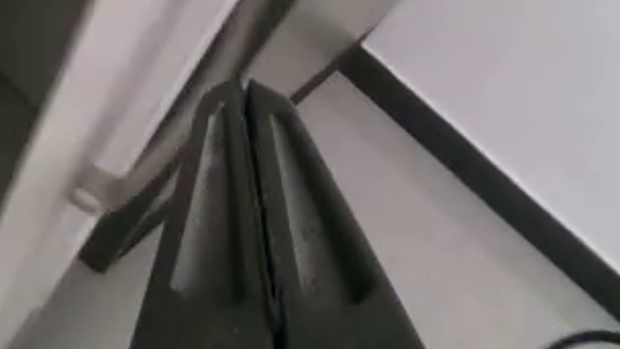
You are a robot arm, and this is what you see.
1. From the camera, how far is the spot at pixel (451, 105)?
1.24 m
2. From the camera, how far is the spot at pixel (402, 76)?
1.24 m
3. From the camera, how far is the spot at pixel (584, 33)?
1.09 m
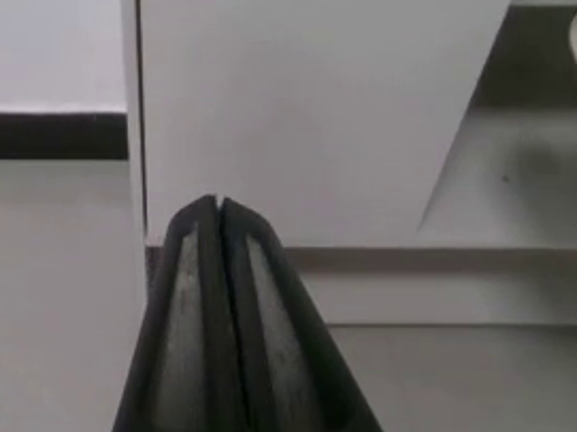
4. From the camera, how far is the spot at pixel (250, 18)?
0.41 m
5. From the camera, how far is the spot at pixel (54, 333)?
0.61 m
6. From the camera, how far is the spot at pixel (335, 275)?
0.66 m
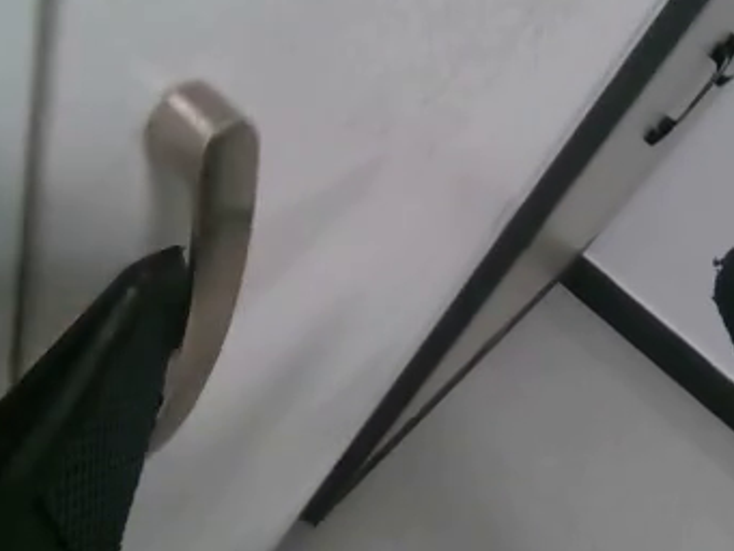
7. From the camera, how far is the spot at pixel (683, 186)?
1.05 m
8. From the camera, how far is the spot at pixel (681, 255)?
1.10 m
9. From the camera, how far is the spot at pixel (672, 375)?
1.16 m
